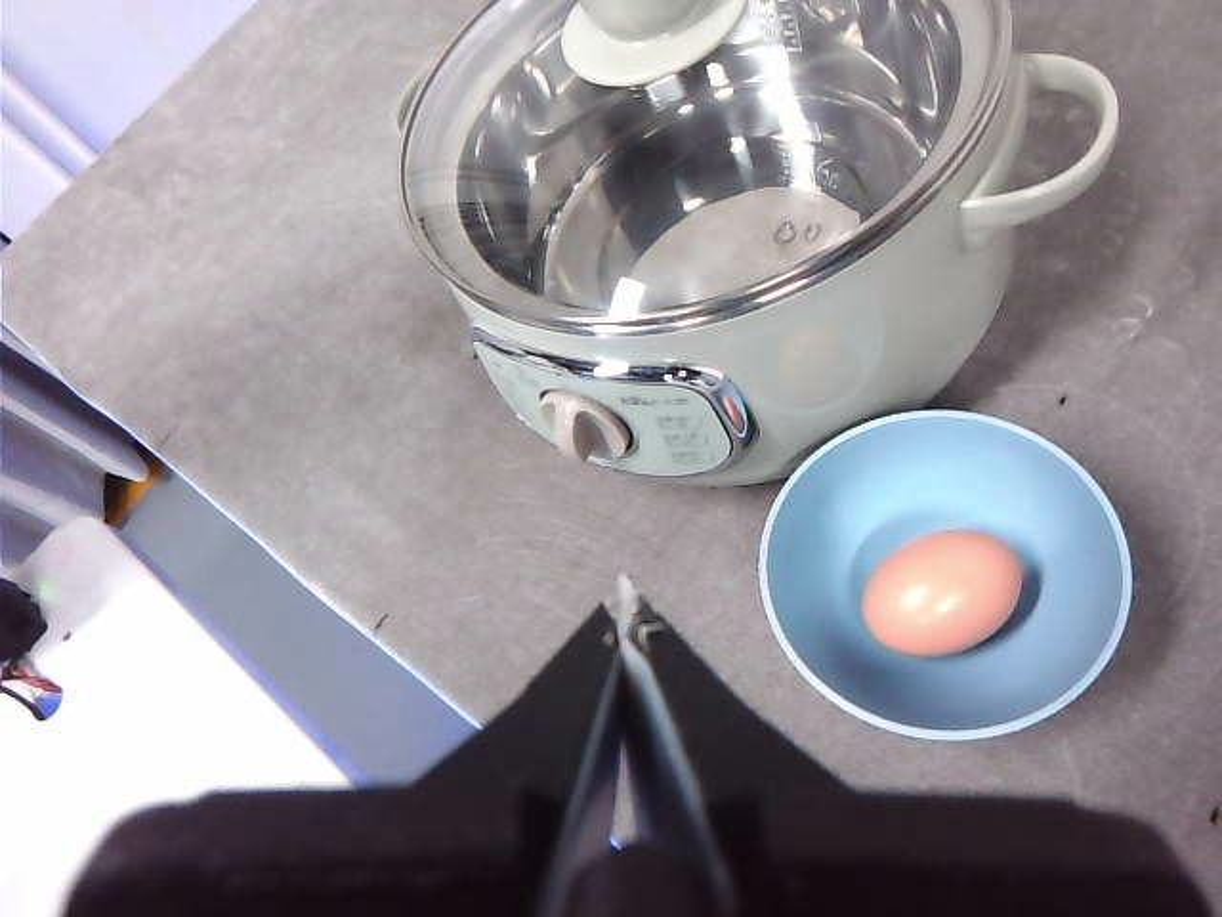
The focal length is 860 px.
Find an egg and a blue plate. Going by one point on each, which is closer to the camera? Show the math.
Egg: pixel (940, 597), depth ≈ 31.1 cm
Blue plate: pixel (898, 478), depth ≈ 34.7 cm
Depths: 31.1 < 34.7
Answer: egg
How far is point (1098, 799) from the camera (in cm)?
30.0
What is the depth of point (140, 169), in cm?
71.7
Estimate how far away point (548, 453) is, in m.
0.445
